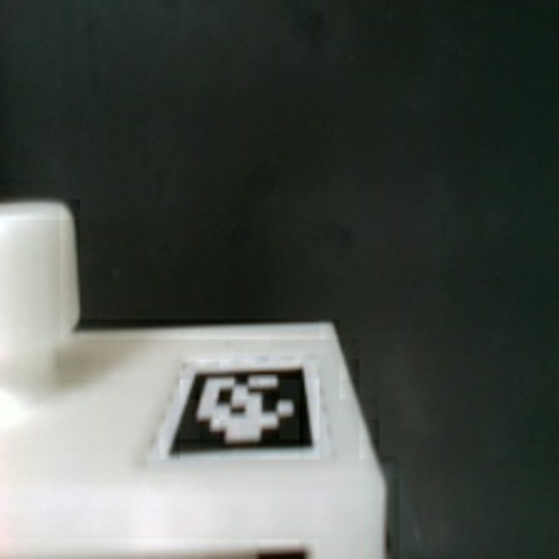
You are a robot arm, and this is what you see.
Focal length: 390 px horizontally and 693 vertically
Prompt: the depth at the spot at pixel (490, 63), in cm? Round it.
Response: approx. 12 cm

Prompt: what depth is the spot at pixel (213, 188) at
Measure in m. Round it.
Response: approx. 0.13 m

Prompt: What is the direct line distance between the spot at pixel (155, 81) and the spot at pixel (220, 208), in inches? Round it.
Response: approx. 1 in

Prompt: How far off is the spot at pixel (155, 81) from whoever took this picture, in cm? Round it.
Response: approx. 12 cm

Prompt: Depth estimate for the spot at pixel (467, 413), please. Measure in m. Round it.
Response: approx. 0.14 m

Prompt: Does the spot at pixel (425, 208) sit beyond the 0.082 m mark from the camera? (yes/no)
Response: yes

